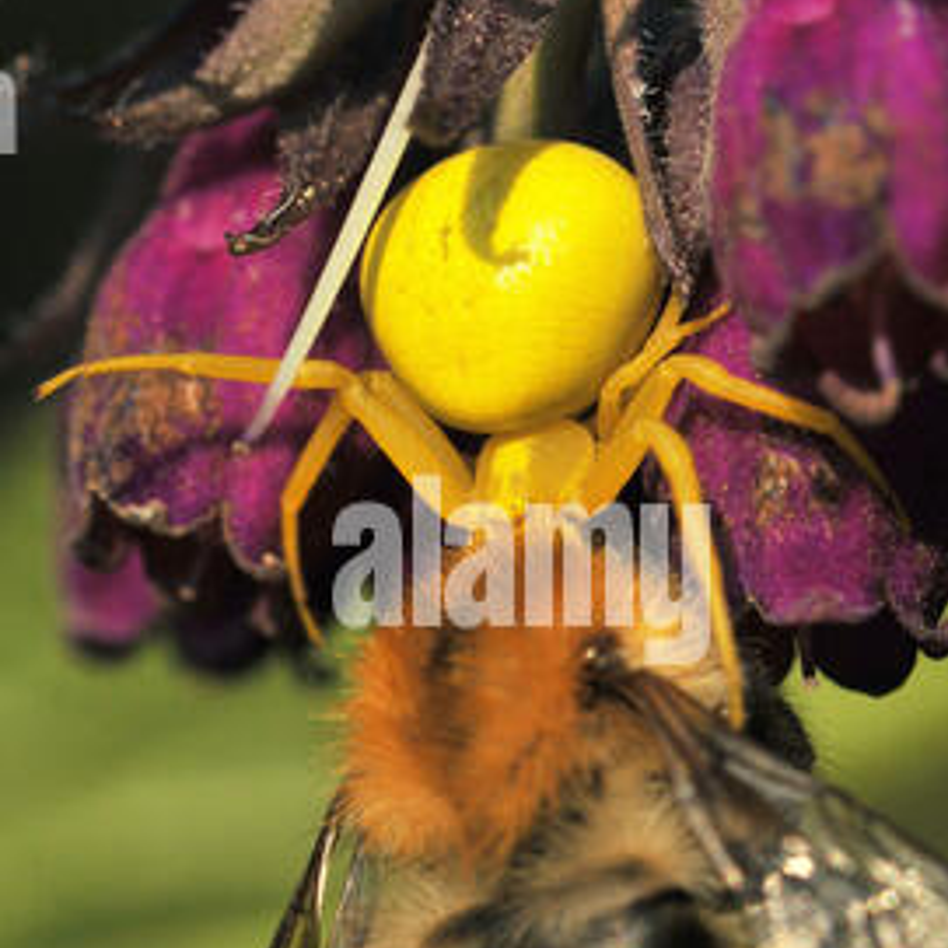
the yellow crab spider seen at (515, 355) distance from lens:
7.1 centimetres
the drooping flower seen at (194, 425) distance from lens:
7.5 centimetres
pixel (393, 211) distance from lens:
7.2 centimetres
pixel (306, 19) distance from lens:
7.4 centimetres
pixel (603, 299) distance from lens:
7.1 centimetres
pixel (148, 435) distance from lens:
7.5 centimetres
